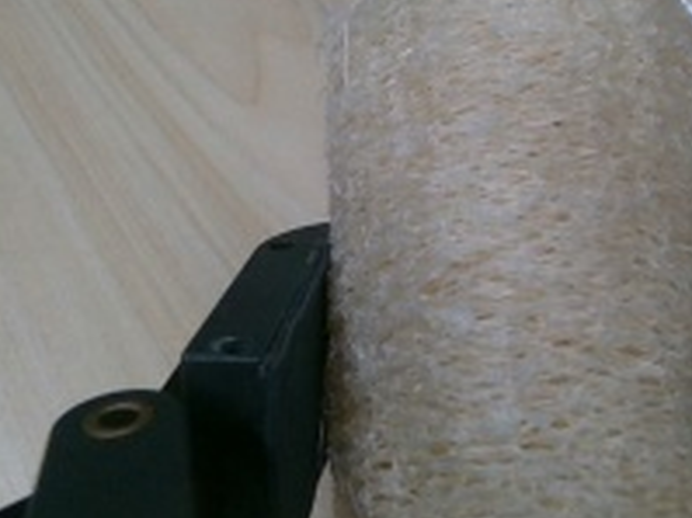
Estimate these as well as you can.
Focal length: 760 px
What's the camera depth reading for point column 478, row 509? Roughly 7 centimetres
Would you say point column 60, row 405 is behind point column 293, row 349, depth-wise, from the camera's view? Yes
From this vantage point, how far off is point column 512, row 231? Roughly 7 centimetres
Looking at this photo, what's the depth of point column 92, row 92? Roughly 20 centimetres
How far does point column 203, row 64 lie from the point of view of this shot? Roughly 20 centimetres
